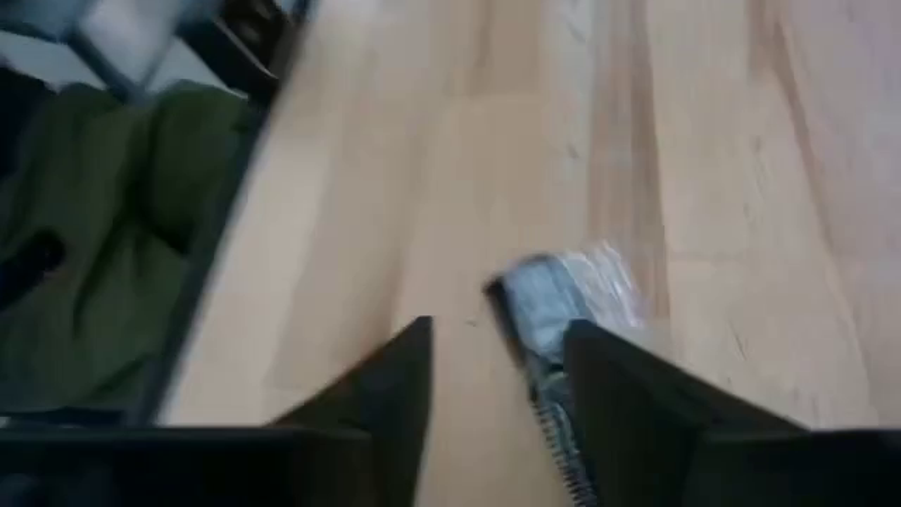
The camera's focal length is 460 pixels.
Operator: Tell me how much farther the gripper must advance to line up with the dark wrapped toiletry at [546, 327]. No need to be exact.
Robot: 3 centimetres.
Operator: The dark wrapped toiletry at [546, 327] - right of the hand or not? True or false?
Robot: True.
